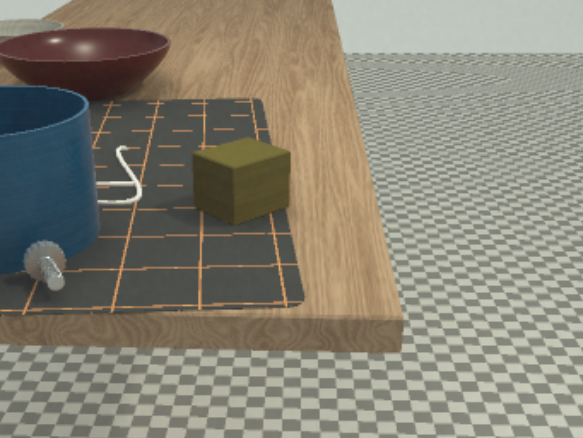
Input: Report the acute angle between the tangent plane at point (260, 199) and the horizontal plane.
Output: Approx. 90 deg.
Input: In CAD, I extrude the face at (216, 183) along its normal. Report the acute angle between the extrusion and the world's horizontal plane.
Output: Approx. 0 deg.
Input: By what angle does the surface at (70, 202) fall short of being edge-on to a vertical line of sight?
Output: Approx. 1 deg.
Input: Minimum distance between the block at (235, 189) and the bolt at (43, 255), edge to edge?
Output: Approx. 15 cm.
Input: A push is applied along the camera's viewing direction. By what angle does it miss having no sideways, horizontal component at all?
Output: Approx. 67 deg.
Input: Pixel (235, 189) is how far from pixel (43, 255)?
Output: Approx. 17 cm.
